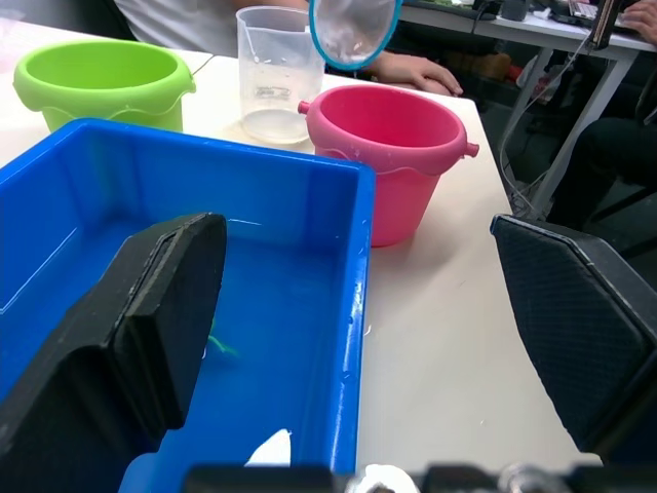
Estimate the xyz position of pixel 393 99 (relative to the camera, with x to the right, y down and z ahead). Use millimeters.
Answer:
(52, -112, 311)

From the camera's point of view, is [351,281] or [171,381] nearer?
[171,381]

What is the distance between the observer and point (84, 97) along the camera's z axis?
0.797 feet

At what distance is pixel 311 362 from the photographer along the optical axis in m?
0.211

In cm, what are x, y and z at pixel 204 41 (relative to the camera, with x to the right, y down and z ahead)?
(-26.3, -43.6, 86.4)

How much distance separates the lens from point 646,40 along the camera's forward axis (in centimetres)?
94.7

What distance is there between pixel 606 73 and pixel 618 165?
0.264 meters

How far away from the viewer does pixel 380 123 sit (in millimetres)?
320

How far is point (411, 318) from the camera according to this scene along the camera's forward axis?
0.877 feet

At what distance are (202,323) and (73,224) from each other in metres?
0.213

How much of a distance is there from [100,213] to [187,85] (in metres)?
0.106

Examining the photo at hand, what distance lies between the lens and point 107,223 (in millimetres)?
266

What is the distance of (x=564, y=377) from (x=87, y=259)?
26.2 cm

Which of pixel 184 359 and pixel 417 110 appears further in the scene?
pixel 417 110

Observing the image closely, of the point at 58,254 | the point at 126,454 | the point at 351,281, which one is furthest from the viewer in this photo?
the point at 58,254

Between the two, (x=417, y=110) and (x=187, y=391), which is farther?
(x=417, y=110)

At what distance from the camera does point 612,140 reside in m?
1.044

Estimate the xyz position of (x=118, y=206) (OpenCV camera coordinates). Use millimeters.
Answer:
(-139, -24, 267)

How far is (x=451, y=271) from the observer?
308 mm

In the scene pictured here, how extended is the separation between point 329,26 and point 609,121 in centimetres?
108.8

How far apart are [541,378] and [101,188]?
26.5 cm

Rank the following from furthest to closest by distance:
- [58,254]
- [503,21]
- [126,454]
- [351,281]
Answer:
[503,21] → [58,254] → [351,281] → [126,454]

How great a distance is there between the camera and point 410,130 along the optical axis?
316 mm
